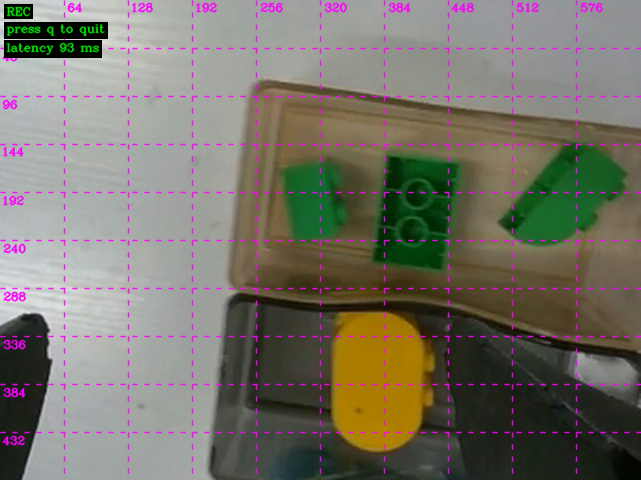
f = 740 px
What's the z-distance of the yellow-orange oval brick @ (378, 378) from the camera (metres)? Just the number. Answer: 0.314
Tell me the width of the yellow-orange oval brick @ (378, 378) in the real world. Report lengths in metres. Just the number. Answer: 0.042
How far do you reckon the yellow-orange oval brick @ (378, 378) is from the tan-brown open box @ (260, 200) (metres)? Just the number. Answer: 0.095
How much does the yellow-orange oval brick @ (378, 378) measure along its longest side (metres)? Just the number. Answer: 0.062
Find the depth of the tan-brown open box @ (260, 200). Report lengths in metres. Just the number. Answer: 0.336
